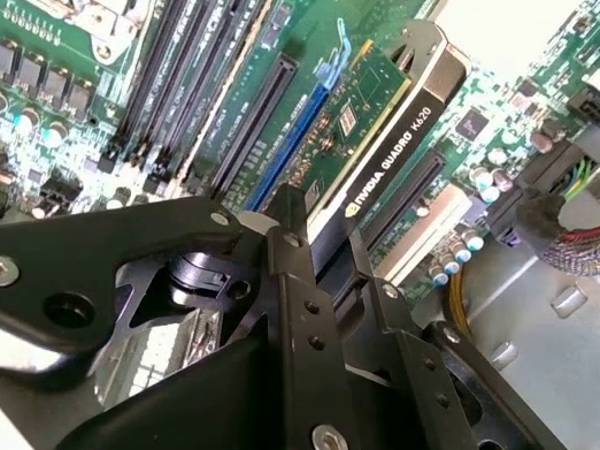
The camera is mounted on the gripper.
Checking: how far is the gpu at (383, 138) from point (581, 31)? About 0.122 m, straight-line.
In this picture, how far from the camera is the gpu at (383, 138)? Somewhere near 0.131 m.
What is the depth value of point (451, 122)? The depth is 0.209 m.
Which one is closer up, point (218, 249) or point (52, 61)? Point (218, 249) is the nearer one.
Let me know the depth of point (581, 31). Approximately 0.190 m.
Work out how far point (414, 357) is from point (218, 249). I'd say 0.050 m.
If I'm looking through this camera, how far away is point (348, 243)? Estimated at 0.142 m.
